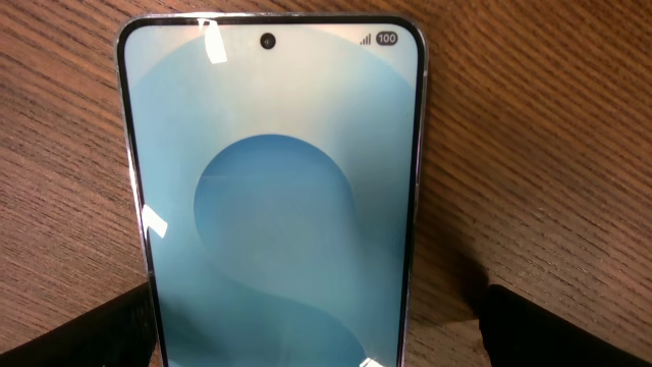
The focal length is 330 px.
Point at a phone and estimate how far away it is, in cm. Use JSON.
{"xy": [272, 100], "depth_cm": 7.8}
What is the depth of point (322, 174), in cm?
8.2
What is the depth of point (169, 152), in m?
0.08
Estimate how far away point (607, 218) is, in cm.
9.2
